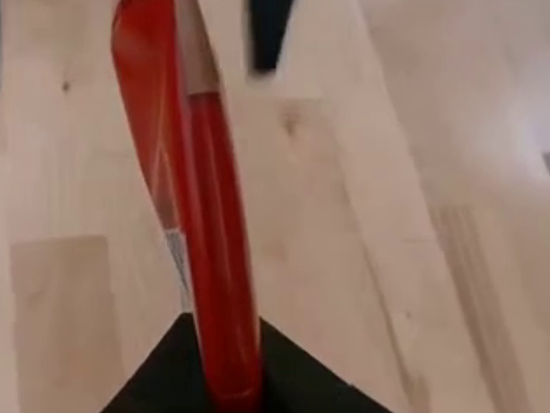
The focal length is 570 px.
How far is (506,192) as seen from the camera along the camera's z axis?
37.6 cm

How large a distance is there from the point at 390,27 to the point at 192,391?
37.6cm

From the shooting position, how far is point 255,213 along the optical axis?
0.31 meters

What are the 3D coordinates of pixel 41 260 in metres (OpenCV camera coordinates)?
(-0.114, 0.026, 0.263)

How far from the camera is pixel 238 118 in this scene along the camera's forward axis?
0.34m

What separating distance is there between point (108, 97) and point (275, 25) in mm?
253

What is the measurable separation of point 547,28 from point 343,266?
0.857ft

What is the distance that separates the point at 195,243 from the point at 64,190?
22.6 centimetres

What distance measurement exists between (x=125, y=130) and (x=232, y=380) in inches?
9.95

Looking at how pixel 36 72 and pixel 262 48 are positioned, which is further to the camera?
pixel 36 72

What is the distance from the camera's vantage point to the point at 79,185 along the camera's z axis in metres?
0.29

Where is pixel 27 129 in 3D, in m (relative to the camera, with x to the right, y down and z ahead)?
(-0.133, -0.042, 0.291)

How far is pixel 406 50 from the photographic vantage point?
40.4 centimetres

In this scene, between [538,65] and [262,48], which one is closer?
[262,48]

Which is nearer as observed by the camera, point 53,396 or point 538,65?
point 53,396

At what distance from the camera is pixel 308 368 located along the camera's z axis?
0.08 meters

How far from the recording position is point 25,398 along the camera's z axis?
0.767 feet

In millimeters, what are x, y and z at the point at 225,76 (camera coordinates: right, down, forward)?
(-31, -78, 348)

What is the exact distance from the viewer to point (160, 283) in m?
0.28

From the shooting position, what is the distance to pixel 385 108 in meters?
0.38

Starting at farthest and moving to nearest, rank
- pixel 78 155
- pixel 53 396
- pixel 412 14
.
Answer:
1. pixel 412 14
2. pixel 78 155
3. pixel 53 396

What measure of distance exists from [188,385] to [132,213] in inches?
8.90

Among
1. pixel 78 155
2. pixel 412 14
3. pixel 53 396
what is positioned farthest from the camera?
pixel 412 14
